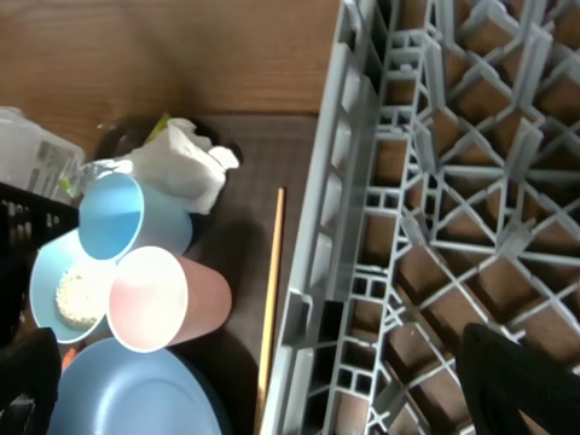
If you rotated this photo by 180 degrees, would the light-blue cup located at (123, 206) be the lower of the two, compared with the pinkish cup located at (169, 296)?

Yes

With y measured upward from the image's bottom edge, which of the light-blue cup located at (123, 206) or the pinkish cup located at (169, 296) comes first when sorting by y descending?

The light-blue cup

